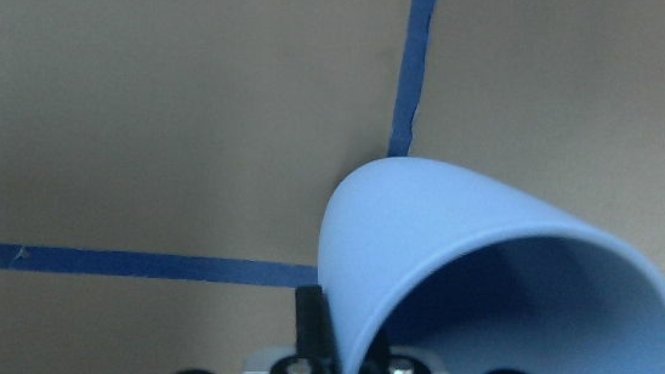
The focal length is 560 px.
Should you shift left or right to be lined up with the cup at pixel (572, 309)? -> Right
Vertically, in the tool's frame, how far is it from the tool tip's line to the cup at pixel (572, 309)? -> Up by 0.5 centimeters
